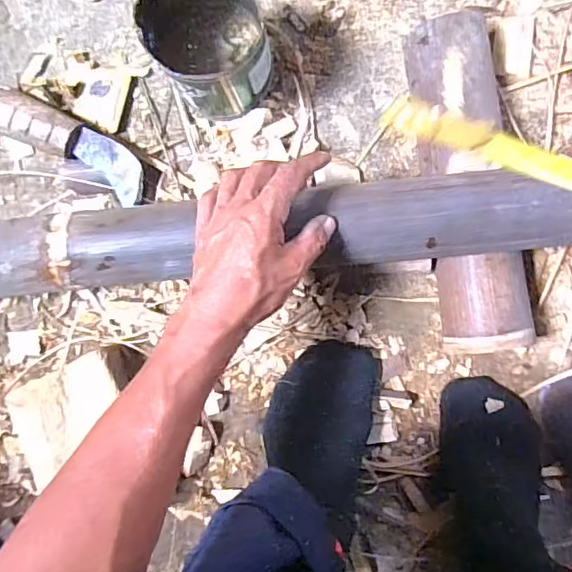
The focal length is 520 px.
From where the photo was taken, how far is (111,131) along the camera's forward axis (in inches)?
20.48

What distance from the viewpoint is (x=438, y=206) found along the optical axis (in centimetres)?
41.8

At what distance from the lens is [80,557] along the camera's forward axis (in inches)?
11.11

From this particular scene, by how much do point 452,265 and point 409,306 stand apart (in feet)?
0.226

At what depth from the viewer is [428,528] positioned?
52.5 cm

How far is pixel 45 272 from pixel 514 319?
0.417 m

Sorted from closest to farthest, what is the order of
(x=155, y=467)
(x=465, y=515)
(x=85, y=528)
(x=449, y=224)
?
(x=85, y=528), (x=155, y=467), (x=449, y=224), (x=465, y=515)

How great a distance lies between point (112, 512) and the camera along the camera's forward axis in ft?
0.977

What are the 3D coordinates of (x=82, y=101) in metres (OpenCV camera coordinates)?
(-0.207, -0.188, 0.521)

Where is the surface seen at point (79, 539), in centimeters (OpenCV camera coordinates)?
(-11.2, 13.7, 28.5)

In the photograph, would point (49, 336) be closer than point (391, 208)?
No

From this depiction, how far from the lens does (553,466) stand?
0.522m

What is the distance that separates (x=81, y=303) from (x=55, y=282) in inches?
3.19

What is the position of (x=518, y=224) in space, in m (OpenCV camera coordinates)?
(0.188, -0.050, 0.415)

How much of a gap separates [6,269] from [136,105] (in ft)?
0.671

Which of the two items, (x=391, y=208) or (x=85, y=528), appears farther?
(x=391, y=208)

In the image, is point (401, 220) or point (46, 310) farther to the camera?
point (46, 310)

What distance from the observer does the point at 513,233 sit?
41.9cm

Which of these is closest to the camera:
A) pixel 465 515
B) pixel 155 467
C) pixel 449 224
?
pixel 155 467

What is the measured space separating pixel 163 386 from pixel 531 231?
0.310 metres

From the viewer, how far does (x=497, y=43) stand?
1.630ft

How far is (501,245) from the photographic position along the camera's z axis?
0.426 metres

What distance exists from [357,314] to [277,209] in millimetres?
187
